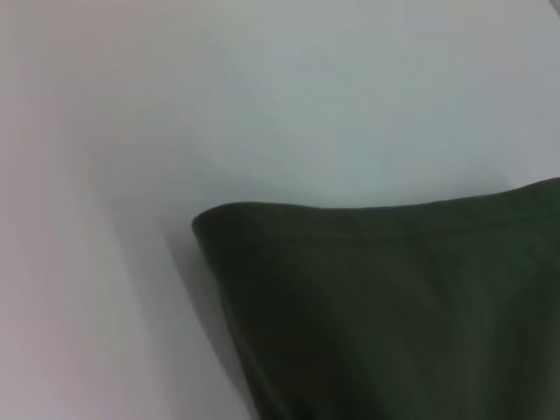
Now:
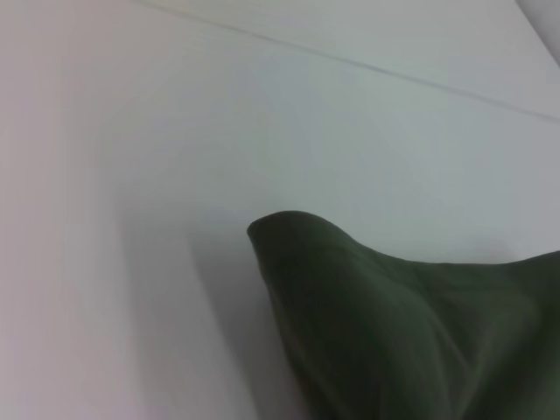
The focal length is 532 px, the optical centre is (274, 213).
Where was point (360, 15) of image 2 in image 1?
out of view
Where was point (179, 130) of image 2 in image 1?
out of view
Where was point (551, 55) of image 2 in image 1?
out of view
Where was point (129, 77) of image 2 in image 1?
out of view
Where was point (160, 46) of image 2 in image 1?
out of view
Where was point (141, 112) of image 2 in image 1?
out of view
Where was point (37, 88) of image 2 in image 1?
out of view
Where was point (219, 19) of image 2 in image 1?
out of view
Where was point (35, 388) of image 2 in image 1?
out of view
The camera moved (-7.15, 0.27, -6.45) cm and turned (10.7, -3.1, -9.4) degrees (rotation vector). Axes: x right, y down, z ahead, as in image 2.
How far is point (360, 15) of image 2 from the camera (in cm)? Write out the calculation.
Match in image 1: out of view, so can't triangulate
Depth by eye ≈ 46.2 cm
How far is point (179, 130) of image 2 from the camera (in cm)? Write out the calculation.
Match in image 1: out of view, so can't triangulate
Depth by eye ≈ 26.5 cm
